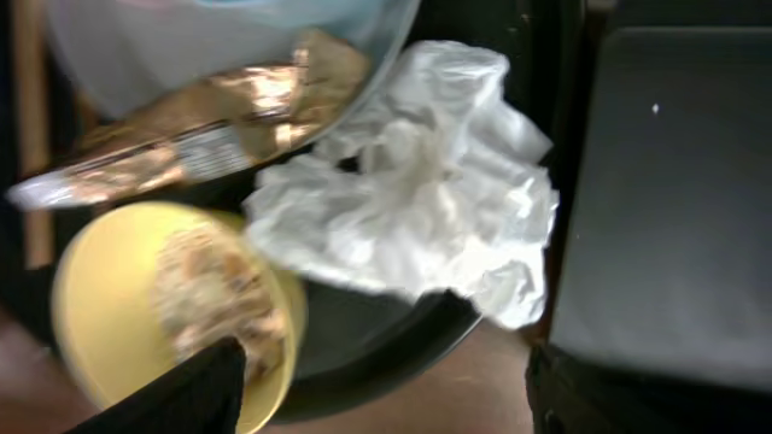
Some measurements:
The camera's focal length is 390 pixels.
Suppose the gold-brown wrapper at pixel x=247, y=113 stays put and the gripper edges right from the camera's view. Does the gap between them shrink?
No.
To find the gold-brown wrapper in a copy of this photo rotated 180 degrees, should you look on the right or left?
Right.
